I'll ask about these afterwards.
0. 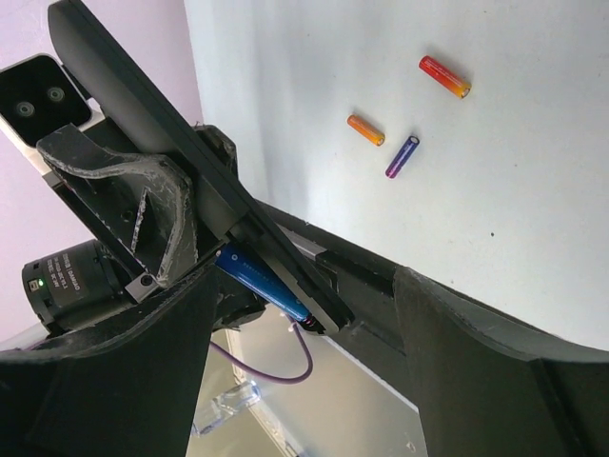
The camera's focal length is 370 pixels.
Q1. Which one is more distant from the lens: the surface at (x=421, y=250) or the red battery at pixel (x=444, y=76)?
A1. The surface at (x=421, y=250)

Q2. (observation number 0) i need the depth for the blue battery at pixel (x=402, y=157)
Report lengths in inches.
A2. 12.5 inches

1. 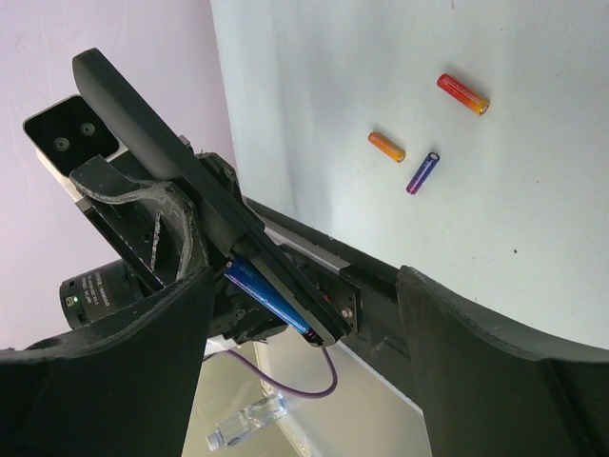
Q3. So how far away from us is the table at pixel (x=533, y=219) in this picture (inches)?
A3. 10.0 inches

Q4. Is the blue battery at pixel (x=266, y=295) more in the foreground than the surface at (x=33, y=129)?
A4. Yes

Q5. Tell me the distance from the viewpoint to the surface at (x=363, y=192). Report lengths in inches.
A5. 16.0 inches

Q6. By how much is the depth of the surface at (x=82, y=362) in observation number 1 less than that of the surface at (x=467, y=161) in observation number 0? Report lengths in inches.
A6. 8.5 inches

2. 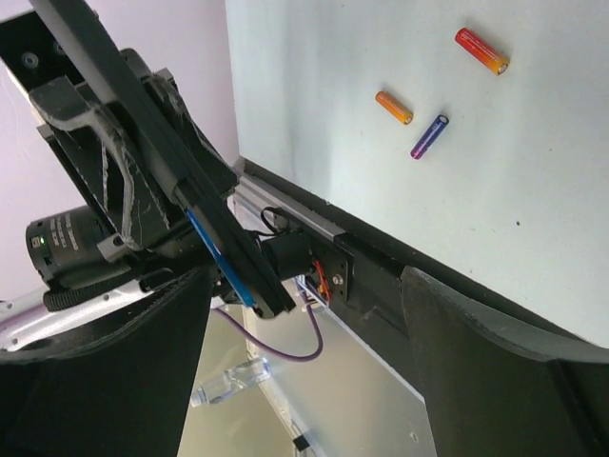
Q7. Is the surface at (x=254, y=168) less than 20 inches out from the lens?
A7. No

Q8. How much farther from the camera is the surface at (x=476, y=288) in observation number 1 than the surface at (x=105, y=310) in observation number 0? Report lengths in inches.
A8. 2.2 inches

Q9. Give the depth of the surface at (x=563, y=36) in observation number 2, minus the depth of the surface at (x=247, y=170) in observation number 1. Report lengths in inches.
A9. -18.2 inches

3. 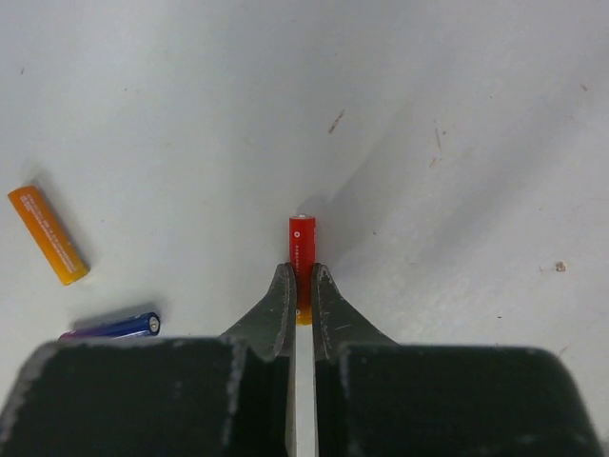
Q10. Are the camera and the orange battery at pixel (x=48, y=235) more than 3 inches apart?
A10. Yes

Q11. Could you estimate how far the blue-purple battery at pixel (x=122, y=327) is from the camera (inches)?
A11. 6.1 inches

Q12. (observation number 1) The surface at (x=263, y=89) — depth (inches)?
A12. 21.0 inches

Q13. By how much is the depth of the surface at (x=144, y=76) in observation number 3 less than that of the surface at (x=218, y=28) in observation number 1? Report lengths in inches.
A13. 18.3 inches

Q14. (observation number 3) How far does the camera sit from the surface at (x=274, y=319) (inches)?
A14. 3.5 inches

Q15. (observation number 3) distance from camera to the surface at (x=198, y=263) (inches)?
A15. 6.1 inches

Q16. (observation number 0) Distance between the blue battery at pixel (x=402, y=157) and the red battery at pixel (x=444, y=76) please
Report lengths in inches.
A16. 2.9 inches

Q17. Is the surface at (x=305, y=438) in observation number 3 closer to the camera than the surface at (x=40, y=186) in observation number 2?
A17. Yes

